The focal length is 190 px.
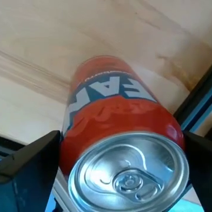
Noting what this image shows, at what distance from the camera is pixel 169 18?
17.3 centimetres

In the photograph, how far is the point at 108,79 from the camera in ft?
0.40

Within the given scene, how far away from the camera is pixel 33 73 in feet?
0.60

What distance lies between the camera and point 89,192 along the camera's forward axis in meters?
0.09

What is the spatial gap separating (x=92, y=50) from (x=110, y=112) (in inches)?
4.13

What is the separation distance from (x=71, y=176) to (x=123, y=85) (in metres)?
0.06

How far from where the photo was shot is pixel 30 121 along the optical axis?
20.7 cm

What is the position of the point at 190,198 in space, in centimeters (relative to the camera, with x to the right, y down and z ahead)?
(12.3, 13.4, 27.5)

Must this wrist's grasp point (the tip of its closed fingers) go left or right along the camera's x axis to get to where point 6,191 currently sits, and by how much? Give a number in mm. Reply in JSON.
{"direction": "left", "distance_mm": 38}

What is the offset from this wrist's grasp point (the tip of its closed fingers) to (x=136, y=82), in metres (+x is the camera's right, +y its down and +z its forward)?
(0.010, -0.034, 0.018)

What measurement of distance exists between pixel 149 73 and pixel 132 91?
3.74 inches

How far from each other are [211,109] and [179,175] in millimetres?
131

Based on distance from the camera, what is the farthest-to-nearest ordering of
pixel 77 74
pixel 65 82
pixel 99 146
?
pixel 65 82 → pixel 77 74 → pixel 99 146

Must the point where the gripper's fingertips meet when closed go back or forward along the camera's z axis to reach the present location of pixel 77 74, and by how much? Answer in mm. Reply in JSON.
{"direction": "forward", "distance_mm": 60}

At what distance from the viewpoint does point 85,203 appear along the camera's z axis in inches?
3.67

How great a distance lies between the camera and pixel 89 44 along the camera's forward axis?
17.7 centimetres

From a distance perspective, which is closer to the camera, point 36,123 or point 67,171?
point 67,171

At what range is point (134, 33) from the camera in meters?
0.18

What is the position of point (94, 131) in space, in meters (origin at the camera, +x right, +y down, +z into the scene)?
(-0.005, 0.011, 0.087)

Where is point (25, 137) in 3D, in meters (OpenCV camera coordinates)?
(-0.091, 0.035, 0.216)

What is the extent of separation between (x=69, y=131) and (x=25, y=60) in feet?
0.38

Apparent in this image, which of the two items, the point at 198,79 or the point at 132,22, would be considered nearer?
the point at 132,22

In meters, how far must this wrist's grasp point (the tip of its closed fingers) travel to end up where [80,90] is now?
0.04

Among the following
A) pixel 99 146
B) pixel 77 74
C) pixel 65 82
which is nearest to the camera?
pixel 99 146

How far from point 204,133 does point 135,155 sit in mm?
177

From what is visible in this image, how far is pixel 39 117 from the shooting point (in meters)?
0.21
